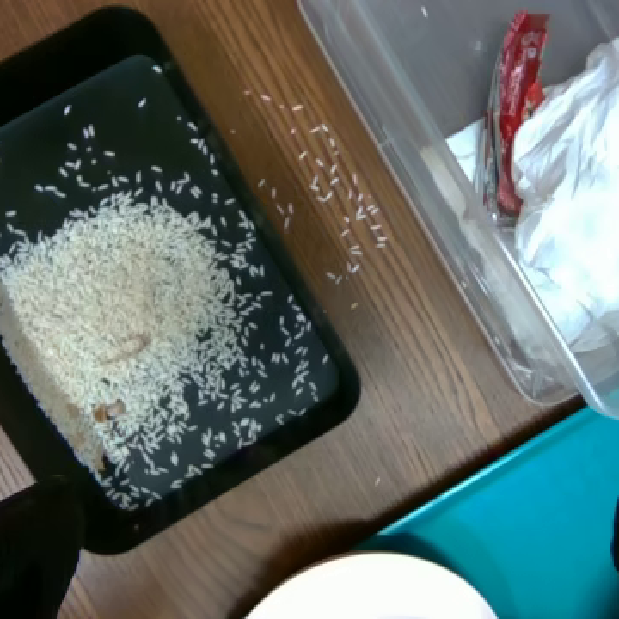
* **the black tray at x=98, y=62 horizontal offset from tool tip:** Left 6.1 inches
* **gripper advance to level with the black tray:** 11.8 inches
